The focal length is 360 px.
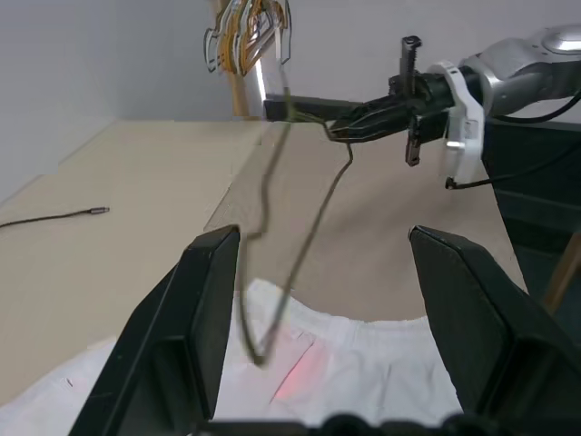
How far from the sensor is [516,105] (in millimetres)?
332

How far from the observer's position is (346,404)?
0.275 metres

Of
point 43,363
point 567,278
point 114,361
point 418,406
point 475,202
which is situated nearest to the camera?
point 114,361

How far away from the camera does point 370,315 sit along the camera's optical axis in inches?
13.72

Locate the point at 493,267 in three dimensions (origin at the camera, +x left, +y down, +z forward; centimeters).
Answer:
(-4.3, 1.0, 7.3)

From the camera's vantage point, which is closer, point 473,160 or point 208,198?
point 473,160

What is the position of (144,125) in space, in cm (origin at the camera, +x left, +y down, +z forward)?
(33.4, -22.0, 82.8)

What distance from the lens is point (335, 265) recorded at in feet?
1.340

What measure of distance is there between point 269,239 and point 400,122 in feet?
0.716

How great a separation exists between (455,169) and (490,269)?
0.259 m

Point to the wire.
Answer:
(313,232)

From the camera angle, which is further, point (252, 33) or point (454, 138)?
point (252, 33)

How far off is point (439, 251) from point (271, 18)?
0.834m

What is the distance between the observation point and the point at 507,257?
38.0 centimetres

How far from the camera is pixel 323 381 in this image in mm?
291

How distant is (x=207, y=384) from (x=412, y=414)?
0.825 ft

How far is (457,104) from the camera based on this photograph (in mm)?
310

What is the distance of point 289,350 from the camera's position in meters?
0.317
